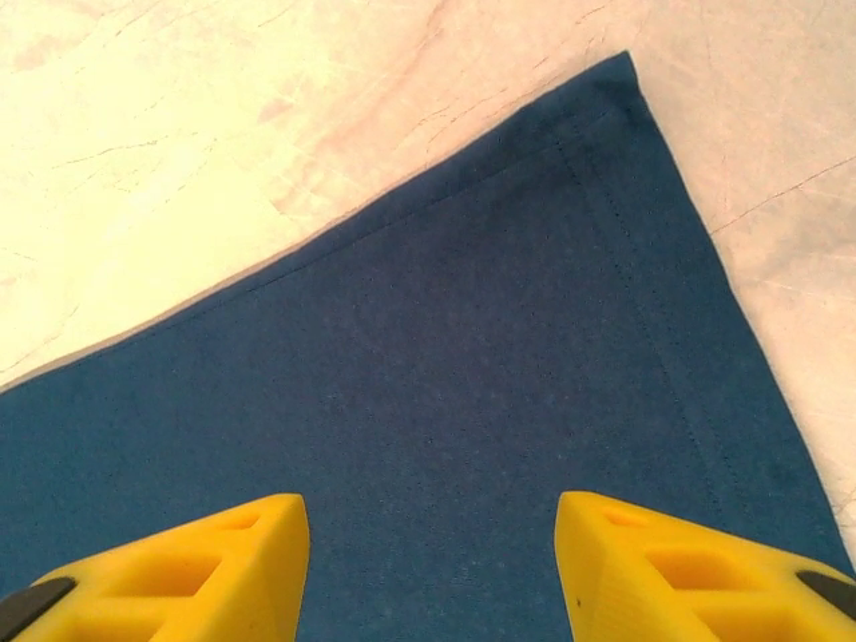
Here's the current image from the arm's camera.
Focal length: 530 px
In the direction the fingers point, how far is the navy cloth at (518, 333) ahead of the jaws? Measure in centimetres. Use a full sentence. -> Ignoring sideways offset, the navy cloth at (518, 333) is ahead of the fingertips along the approach axis by 8 centimetres.
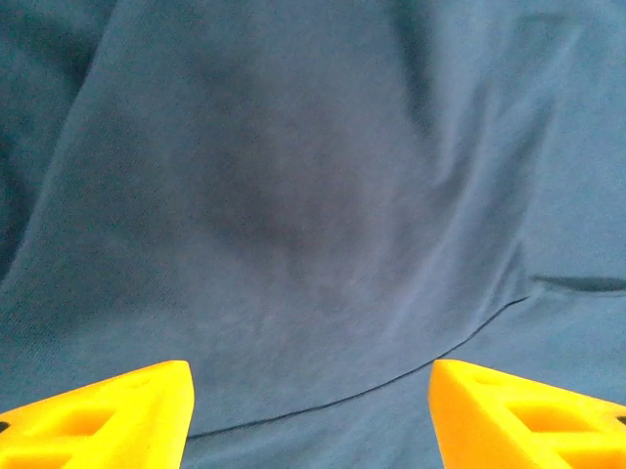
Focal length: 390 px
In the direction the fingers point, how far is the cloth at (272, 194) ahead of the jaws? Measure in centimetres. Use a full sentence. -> Ignoring sideways offset, the cloth at (272, 194) is ahead of the fingertips along the approach axis by 5 centimetres.
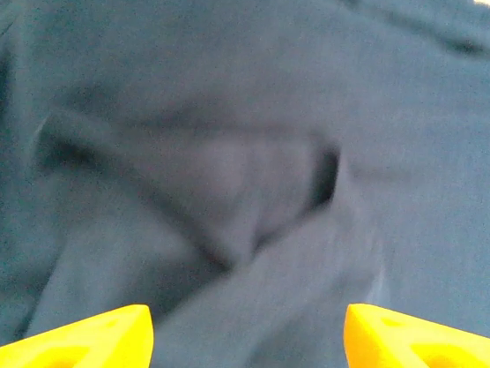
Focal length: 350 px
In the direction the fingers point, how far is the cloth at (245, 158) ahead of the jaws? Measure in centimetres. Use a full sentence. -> Ignoring sideways offset, the cloth at (245, 158) is ahead of the fingertips along the approach axis by 7 centimetres.
